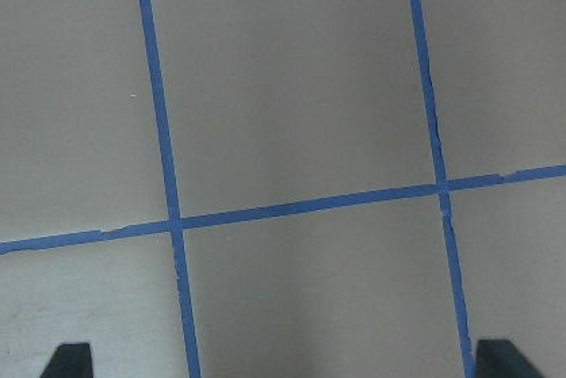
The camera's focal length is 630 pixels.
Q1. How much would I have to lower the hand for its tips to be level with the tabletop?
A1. 38.3 cm.

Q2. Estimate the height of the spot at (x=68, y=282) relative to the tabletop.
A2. 0.0 cm.

